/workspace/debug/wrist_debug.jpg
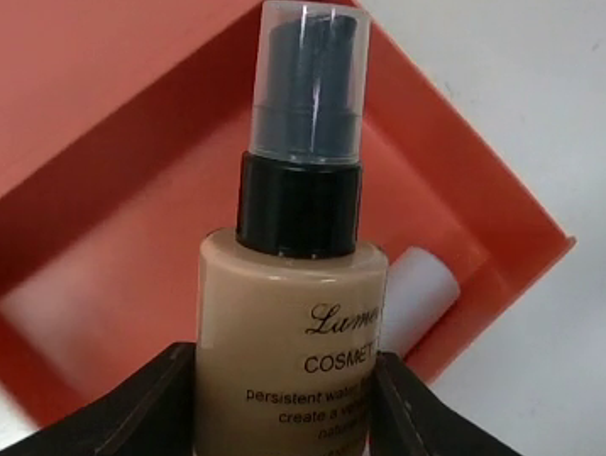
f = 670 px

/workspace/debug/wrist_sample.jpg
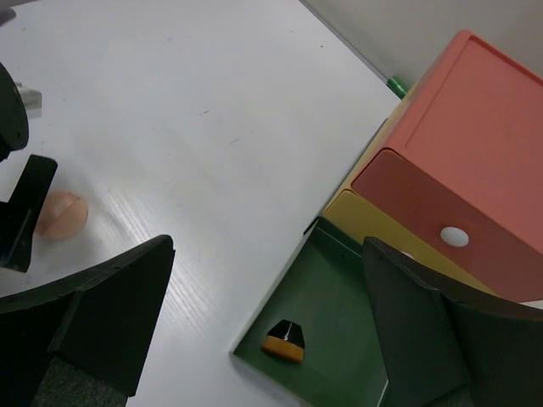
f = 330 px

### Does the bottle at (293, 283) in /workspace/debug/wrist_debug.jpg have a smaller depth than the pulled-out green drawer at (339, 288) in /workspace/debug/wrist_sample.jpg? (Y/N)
Y

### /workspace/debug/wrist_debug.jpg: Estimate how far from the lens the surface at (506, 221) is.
0.269 m

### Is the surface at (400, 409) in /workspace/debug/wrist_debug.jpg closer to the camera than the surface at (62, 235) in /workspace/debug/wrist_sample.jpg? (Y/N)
Y

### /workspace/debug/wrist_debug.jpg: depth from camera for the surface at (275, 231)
0.121 m

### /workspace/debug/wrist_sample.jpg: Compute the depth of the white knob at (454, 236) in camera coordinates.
0.272 m

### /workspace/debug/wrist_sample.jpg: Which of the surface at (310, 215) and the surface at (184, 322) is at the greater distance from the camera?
the surface at (310, 215)

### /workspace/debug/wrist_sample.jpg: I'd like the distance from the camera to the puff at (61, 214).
0.378 m

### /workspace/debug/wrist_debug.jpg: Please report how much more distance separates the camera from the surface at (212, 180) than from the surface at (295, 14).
0.170 m

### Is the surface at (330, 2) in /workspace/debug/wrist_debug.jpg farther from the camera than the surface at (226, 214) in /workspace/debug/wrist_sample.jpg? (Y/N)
N

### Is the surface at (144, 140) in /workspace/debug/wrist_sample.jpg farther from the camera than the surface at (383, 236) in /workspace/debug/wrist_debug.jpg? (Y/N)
Y

